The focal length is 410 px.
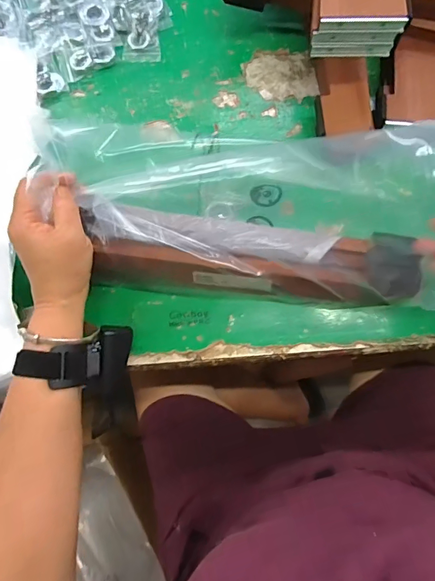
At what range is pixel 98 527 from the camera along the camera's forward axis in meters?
0.904

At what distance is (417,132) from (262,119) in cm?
17.8

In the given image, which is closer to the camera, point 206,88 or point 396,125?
point 396,125

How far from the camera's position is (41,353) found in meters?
0.356

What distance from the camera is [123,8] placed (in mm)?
499

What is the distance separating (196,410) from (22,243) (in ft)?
1.284

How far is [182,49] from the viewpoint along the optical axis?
0.510m

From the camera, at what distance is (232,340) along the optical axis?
0.433m

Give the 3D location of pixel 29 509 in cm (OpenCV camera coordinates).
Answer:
(-13.5, 15.6, 32.0)

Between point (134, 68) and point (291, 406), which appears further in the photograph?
point (291, 406)

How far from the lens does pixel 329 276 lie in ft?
1.259

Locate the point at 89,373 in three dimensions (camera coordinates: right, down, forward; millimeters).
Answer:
(-116, 73, 389)

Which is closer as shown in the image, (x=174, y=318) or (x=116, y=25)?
(x=174, y=318)

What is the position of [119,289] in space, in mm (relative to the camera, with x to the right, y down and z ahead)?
(-104, -4, 447)

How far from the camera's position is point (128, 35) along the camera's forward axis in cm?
50.7

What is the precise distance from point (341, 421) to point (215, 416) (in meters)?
0.187

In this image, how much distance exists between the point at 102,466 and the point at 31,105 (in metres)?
0.729

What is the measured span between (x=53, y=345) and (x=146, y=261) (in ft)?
0.356

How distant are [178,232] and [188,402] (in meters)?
0.346

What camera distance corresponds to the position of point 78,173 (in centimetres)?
37.2

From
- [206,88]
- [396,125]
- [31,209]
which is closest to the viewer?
[31,209]

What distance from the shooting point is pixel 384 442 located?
0.559m

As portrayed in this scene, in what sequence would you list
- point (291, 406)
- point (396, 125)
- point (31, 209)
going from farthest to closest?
point (291, 406)
point (396, 125)
point (31, 209)
